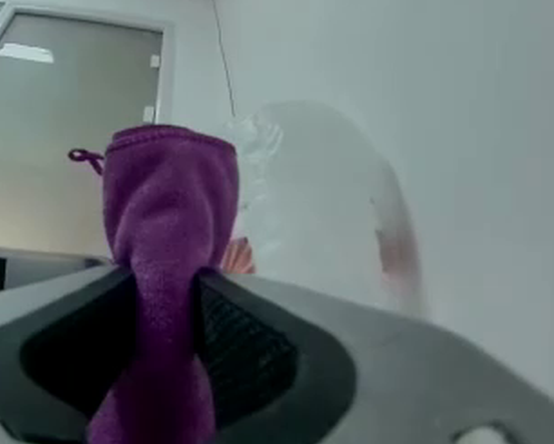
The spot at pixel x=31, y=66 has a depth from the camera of 0.754 meters.
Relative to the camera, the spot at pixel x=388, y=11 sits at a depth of 0.414 meters.
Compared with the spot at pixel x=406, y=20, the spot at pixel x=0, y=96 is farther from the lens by 0.275 meters.
